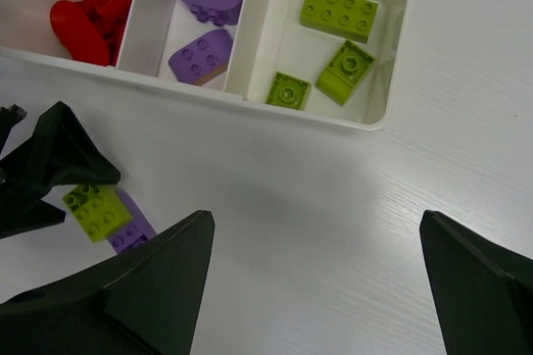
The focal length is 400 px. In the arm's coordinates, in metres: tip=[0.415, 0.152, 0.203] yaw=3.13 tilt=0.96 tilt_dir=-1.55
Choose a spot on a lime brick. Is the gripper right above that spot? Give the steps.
Lime brick: at (340, 14)
Going straight down, the gripper lands at: (332, 207)
Error right in the picture ≈ 0.010 m
Error up in the picture ≈ 0.169 m
Picture right, in the arm's axes = (cos(yaw), sin(yaw)) = (cos(3.13), sin(3.13)) = (-1.000, 0.012)
Picture up, in the arm's axes = (-sin(yaw), cos(yaw)) = (-0.012, -1.000)
Move = error right · picture right + error up · picture up = 0.010 · (-1.000, 0.012) + 0.169 · (-0.012, -1.000) = (-0.012, -0.169) m
Goal = tip + move = (0.415, 0.152) + (-0.012, -0.169) = (0.403, -0.017) m
Distance to move = √((-0.012)² + (-0.169)²) = 0.169 m
Lined up (within 0.02 m)? 0.169 ≥ 0.02, so no
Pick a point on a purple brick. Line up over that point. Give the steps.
Purple brick: at (204, 58)
Going straight down, the gripper lands at: (332, 207)
Error right in the picture ≈ -0.110 m
Error up in the picture ≈ 0.131 m
Picture right, in the arm's axes = (cos(yaw), sin(yaw)) = (cos(3.13), sin(3.13)) = (-1.000, 0.012)
Picture up, in the arm's axes = (-sin(yaw), cos(yaw)) = (-0.012, -1.000)
Move = error right · picture right + error up · picture up = -0.110 · (-1.000, 0.012) + 0.131 · (-0.012, -1.000) = (0.108, -0.132) m
Goal = tip + move = (0.415, 0.152) + (0.108, -0.132) = (0.523, 0.020) m
Distance to move = √(0.108² + (-0.132)²) = 0.171 m
Lined up already (within 0.02 m)? 0.171 ≥ 0.02, so no
